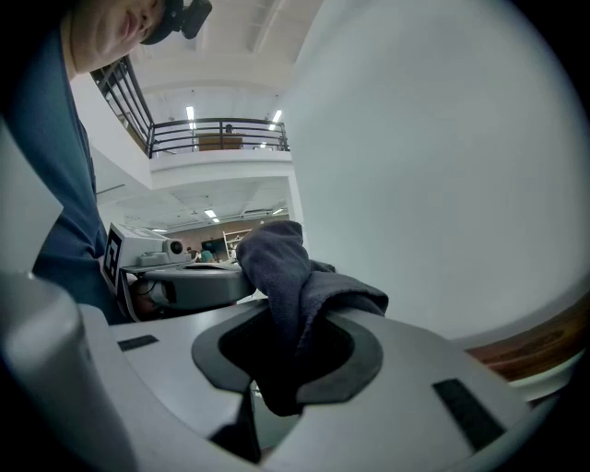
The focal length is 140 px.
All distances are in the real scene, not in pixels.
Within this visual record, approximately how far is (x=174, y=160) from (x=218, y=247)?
3.70 meters

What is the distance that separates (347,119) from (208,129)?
2.97 metres

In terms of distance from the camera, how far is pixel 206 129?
1.99 m

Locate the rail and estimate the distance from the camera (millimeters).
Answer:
[221,128], 2015 millimeters

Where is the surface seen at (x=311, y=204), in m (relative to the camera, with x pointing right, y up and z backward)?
(0.062, 0.111, -0.524)

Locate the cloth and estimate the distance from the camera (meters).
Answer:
(281, 267), 0.101 meters

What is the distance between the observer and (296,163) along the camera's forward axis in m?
0.54

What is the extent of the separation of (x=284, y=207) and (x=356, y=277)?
3960mm

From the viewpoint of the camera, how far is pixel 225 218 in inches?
183.09

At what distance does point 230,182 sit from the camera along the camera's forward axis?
91.29 inches

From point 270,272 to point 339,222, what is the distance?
0.36m

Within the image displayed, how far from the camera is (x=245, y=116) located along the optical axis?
122.58 inches

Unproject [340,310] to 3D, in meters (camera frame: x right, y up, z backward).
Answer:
(0.030, -0.050, -0.081)

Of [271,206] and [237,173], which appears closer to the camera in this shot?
[237,173]

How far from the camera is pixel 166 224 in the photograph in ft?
12.83

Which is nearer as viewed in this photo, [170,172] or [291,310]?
[291,310]

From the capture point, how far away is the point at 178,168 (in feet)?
5.47

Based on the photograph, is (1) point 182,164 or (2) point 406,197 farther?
(1) point 182,164

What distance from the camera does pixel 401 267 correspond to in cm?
27.2
